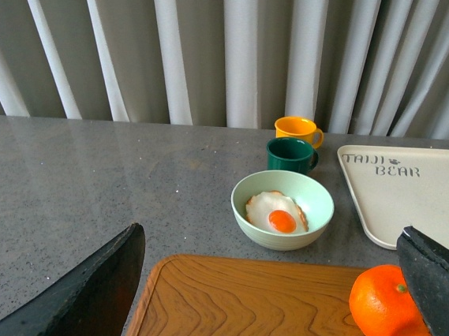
If I tell a helper to swap the fried egg at (273, 211) with the orange at (385, 311), in which direction would they carry the fried egg at (273, 211) across the image, left or right?
=> Right
If the fried egg at (273, 211) and the orange at (385, 311) were slid sideways until both sat on one line of sight from the camera, which would block the view of the other, the fried egg at (273, 211) or the orange at (385, 311)?
=> The orange
To set a cup at the far left of the pair in the image, next to which object should it go, the orange at (385, 311) or the fried egg at (273, 211)?
=> The fried egg
Rebuilding this photo as paper cutout layers, should the orange at (385, 311) be placed in front of the fried egg at (273, 211)?
=> Yes
